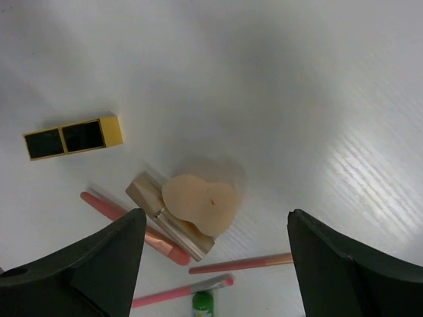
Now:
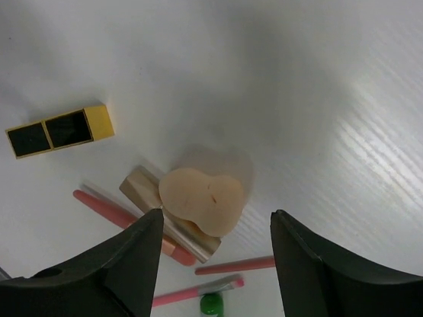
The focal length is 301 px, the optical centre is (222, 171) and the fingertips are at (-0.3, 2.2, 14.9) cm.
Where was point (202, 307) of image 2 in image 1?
[194, 304]
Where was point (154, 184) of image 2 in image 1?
[157, 188]
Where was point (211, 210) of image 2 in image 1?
[208, 212]
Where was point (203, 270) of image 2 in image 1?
[197, 269]
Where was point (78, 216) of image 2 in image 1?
[82, 216]
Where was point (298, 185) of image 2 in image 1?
[285, 194]
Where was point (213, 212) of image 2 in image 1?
[210, 215]
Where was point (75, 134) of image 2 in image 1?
[87, 141]
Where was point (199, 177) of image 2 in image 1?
[199, 183]
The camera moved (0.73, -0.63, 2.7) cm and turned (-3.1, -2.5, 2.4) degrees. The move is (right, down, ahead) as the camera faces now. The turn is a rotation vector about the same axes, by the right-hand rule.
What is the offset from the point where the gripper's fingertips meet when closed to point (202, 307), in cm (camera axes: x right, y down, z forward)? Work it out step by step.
Same point in image 1: (194, 304)
Lens distortion: small
Corrected for the turn = (194, 304) rotated by (3.1, 2.5, -2.4) degrees = (213, 285)
Parallax in y = 285 − 307 = -22 px
Pixels from centre = 285 − 171 = 114 px
Depth = (focal length × move down − pixels from centre × move ahead) ÷ parallax = (301 × (-0.63) − 114 × 2.7) ÷ (-22) = (-189.63 − 307.8) ÷ (-22) = -497.43 ÷ (-22) = 22.6 cm
Right of the camera = (x − centre x) × depth ÷ focal length = (202 − 222) × 22.6 ÷ 301 = -1.5 cm
Down from the camera = (y − centre y) × depth ÷ focal length = (307 − 171) × 22.6 ÷ 301 = 10.2 cm
Offset = (right, down, depth) − fingertips = (-1.5, 10.2, 22.6) − (-0.3, 2.2, 14.9) = (-1.2, 8.0, 7.7) cm
Between the fingers? no
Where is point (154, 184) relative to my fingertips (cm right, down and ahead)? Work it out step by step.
Same point in image 1: (157, 188)
Lens distortion: small
Corrected for the turn = (157, 188) rotated by (3.1, 2.5, -2.4) degrees = (171, 174)
Parallax in x = 171 − 154 = 17 px
Pixels from centre = 171 − 222 = -51 px
Depth = (focal length × move right − pixels from centre × move ahead) ÷ parallax = (301 × 0.73 − (-51) × 2.7) ÷ 17 = (219.73 − (-137.7)) ÷ 17 = 357.43 ÷ 17 = 21.0 cm
Right of the camera = (x − centre x) × depth ÷ focal length = (154 − 222) × 21.0 ÷ 301 = -4.7 cm
Down from the camera = (y − centre y) × depth ÷ focal length = (184 − 171) × 21.0 ÷ 301 = 0.9 cm
Offset = (right, down, depth) − fingertips = (-4.7, 0.9, 21.0) − (-0.3, 2.2, 14.9) = (-4.4, -1.3, 6.1) cm
Between the fingers? no
